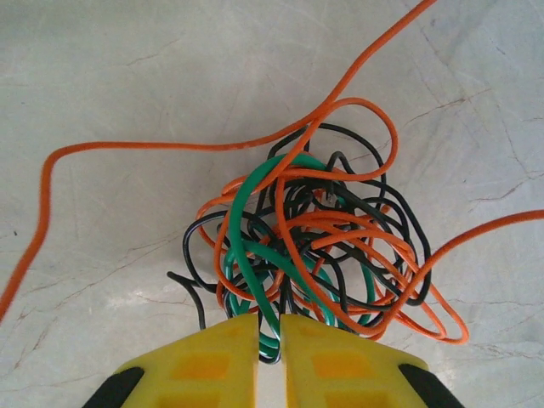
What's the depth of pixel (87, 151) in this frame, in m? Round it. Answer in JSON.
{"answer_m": 0.10}

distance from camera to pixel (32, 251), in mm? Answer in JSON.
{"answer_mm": 100}

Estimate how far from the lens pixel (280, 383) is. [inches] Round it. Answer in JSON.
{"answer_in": 6}

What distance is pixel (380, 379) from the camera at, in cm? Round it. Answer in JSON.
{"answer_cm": 6}

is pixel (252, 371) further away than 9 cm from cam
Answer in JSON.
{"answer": false}

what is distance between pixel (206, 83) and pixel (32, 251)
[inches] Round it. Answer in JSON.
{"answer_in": 3}

